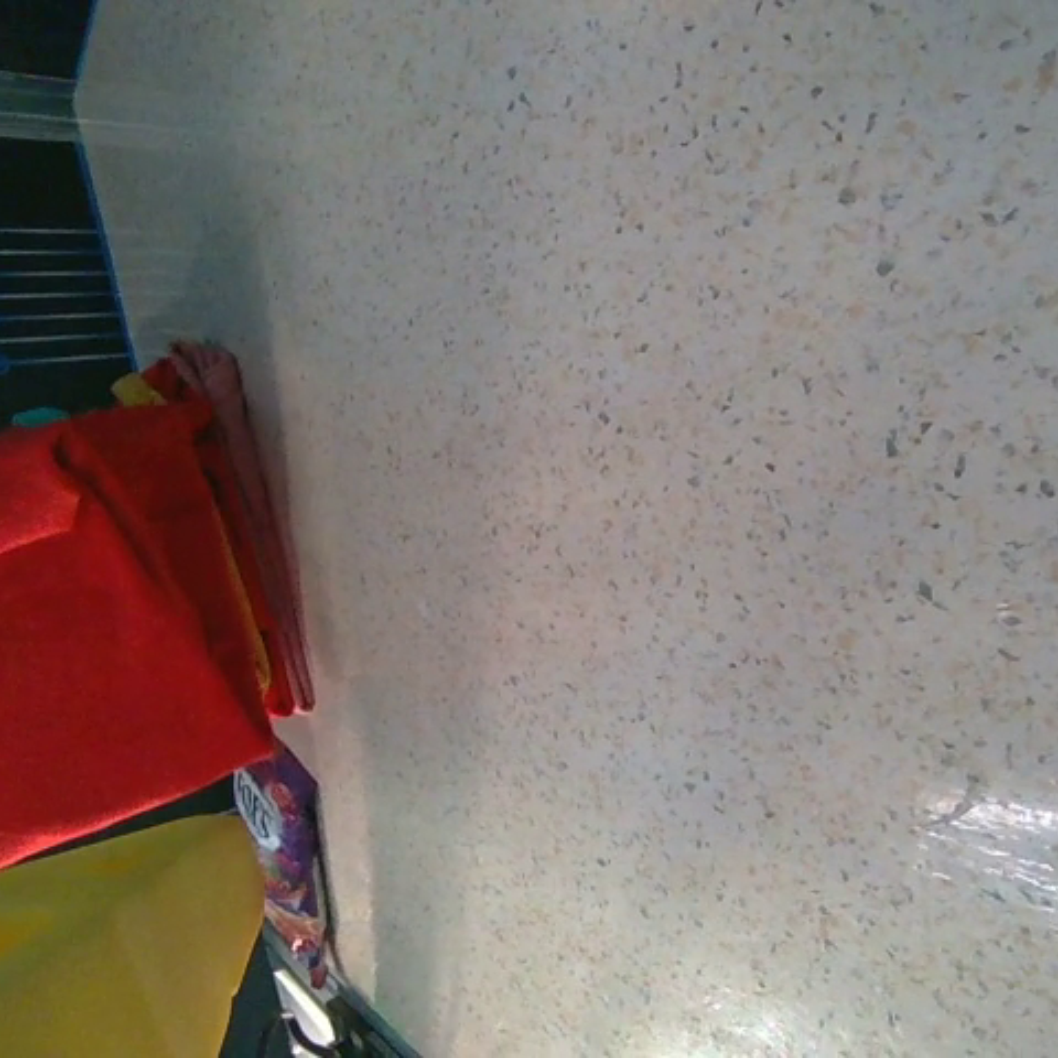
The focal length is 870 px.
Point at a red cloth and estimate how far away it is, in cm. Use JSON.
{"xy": [102, 666], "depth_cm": 44.7}
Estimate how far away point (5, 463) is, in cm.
41.0
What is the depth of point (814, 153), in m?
0.181
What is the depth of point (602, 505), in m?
0.262
